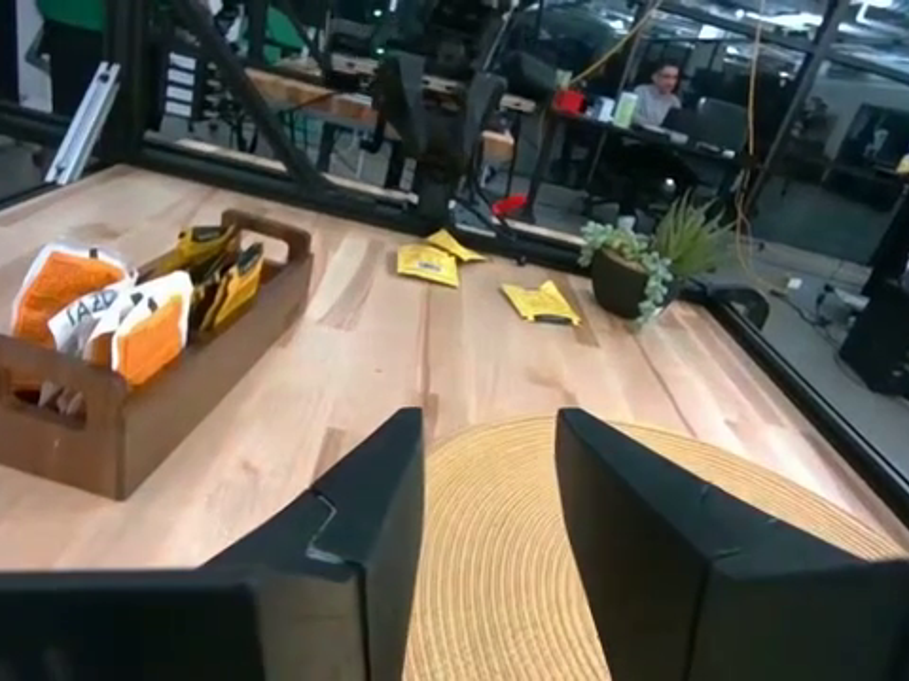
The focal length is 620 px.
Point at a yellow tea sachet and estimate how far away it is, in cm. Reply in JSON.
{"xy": [428, 263], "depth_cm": 63.2}
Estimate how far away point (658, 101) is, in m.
3.856
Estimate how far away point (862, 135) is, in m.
3.849
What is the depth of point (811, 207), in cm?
407.4
